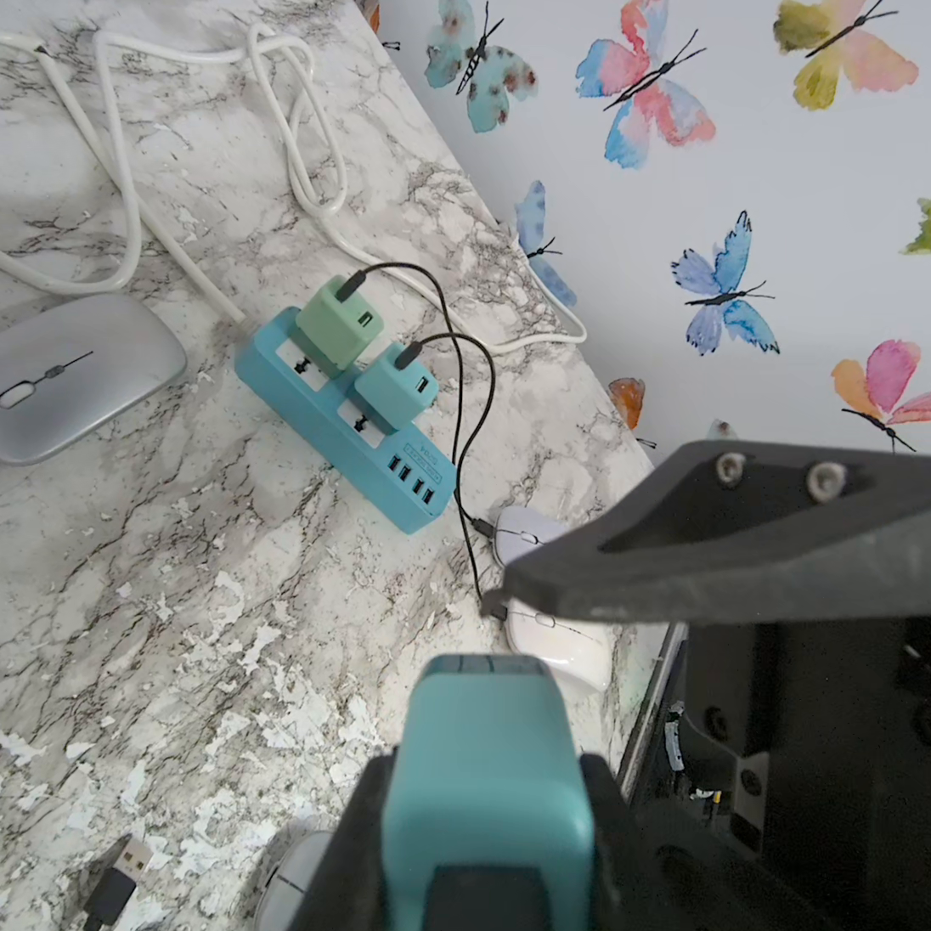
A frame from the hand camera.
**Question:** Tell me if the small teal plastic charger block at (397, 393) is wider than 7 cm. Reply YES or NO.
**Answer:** NO

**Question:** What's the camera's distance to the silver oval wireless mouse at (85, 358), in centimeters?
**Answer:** Depth: 28.4 cm.

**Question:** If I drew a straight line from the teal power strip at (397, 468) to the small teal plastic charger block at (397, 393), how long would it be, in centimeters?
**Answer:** Around 5.1 cm.

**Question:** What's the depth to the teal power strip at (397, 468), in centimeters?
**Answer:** The teal power strip at (397, 468) sits about 37.9 cm away.

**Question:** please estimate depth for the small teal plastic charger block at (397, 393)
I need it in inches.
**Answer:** Estimated at 13.9 in.

